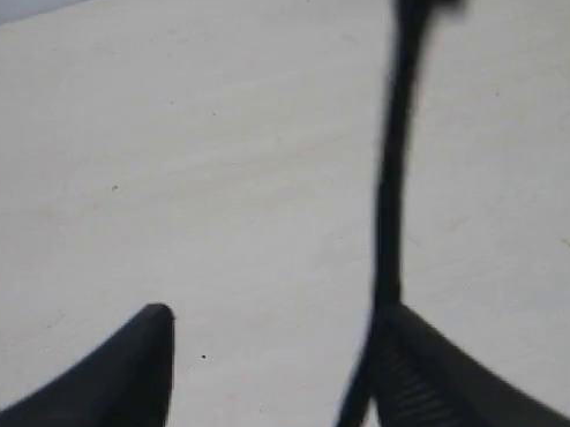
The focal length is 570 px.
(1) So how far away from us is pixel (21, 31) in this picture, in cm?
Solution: 39.8 centimetres
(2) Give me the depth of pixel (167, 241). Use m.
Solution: 0.293 metres
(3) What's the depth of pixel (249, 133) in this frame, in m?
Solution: 0.322 metres
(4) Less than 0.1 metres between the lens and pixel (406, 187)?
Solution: No
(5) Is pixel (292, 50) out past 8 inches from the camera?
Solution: Yes
